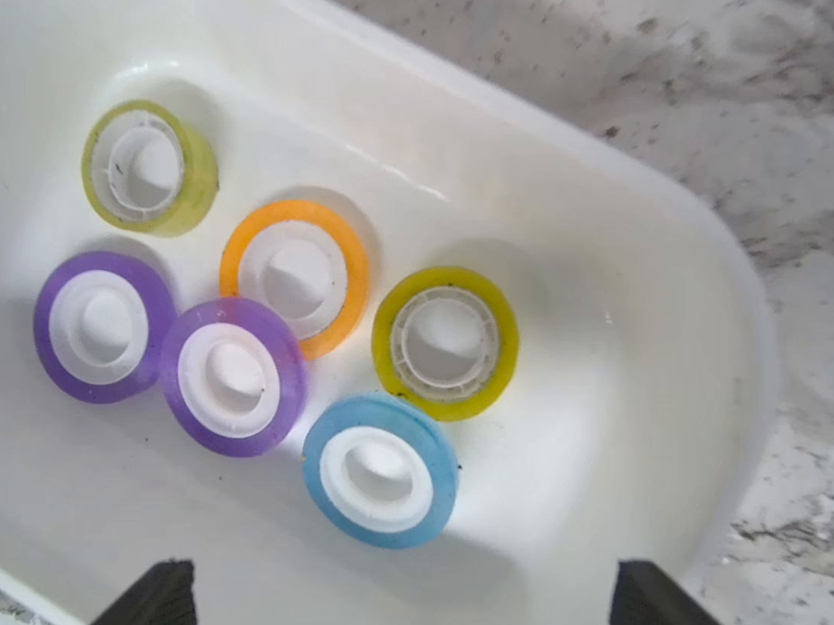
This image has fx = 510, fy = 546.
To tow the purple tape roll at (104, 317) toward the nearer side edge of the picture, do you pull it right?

no

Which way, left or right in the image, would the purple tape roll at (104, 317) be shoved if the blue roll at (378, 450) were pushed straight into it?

left

